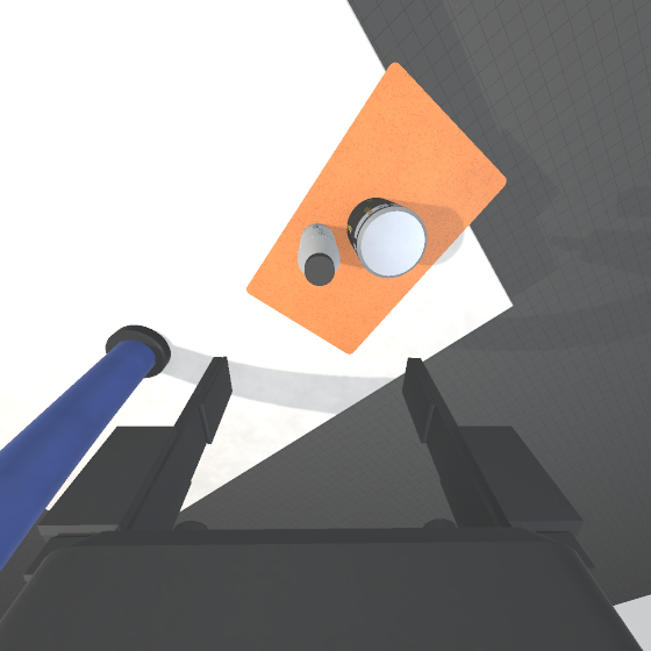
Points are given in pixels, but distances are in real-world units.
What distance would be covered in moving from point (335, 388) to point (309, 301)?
0.177 m

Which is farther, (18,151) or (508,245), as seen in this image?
(508,245)

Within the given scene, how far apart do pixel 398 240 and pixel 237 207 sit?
216mm

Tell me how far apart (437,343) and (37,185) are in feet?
1.952

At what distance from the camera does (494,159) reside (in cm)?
98.4

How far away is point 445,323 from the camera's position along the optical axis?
47.7 centimetres

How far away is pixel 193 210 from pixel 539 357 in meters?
1.569

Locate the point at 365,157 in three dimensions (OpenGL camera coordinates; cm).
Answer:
(4.9, 20.7, -36.2)

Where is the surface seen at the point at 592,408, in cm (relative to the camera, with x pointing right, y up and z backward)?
(140.3, -43.7, -154.8)

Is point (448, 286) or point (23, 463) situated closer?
point (23, 463)

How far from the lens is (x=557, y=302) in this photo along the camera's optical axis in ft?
4.088

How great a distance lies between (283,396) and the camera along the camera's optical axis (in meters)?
0.536

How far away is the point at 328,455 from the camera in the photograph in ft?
5.376

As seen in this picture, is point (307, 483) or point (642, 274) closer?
point (642, 274)

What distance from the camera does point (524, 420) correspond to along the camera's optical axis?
61.77 inches

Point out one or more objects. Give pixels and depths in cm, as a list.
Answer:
- can [386, 237]: 30.0 cm
- bottle [319, 248]: 30.0 cm

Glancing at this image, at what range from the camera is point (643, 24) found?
839mm

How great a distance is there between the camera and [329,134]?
350 millimetres
